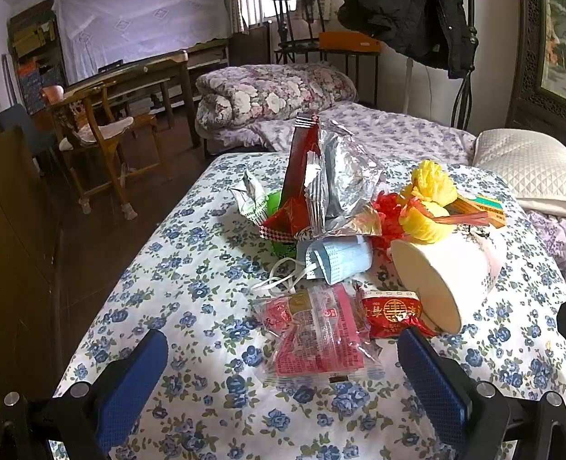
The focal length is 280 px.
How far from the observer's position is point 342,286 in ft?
0.590

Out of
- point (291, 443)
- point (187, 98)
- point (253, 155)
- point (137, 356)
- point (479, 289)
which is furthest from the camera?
point (187, 98)

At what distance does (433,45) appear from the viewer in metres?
0.887

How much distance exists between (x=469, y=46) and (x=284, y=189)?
4.253 ft

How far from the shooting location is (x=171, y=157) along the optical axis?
6.099 feet

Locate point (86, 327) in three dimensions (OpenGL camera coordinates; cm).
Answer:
(-68.9, -32.3, -75.9)

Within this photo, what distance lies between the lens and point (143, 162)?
1838 mm

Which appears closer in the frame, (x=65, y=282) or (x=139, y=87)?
(x=65, y=282)

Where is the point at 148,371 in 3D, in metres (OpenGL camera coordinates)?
(-0.048, -0.049, -0.082)

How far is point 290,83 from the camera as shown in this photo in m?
1.275

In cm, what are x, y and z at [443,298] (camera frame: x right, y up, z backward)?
(11.1, -4.5, -16.7)

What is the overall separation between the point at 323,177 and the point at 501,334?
0.192m

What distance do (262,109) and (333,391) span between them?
1.226 m

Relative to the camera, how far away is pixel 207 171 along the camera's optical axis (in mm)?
418

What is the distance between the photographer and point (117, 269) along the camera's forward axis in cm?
98.8

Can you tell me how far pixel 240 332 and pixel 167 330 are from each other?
62mm

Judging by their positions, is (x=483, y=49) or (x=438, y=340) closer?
(x=438, y=340)

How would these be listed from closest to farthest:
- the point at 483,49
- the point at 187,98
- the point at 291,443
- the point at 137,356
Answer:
1. the point at 137,356
2. the point at 291,443
3. the point at 483,49
4. the point at 187,98

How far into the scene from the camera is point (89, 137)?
1070 millimetres

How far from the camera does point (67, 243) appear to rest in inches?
44.85

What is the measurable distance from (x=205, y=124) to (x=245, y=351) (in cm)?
136.9

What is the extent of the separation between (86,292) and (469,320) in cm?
117.3

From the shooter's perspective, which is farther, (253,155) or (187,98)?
(187,98)
